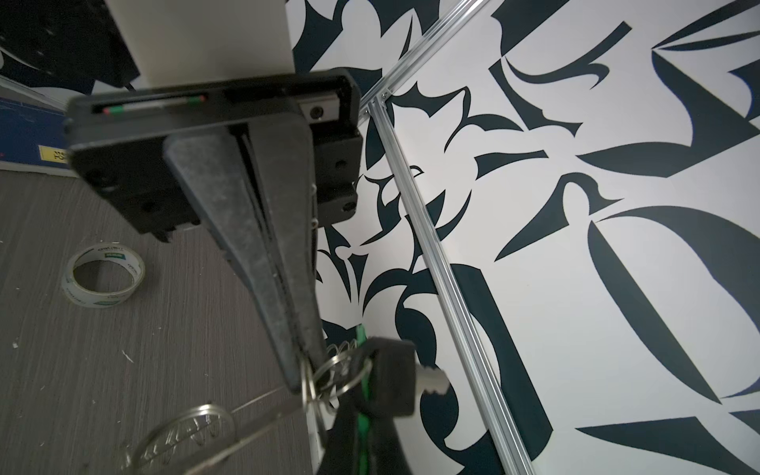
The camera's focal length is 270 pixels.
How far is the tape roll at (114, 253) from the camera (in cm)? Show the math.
Real span ≈ 9.5 cm
Opposite edges: (102, 243), (102, 306)
Apparent span = 306 - 243 = 63 px
Distance from the camera = focal length * real span / apparent span = 270 * 9.5 / 63 = 40.7 cm
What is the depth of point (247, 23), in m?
0.09
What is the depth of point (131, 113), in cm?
8.6
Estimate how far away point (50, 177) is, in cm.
44.5
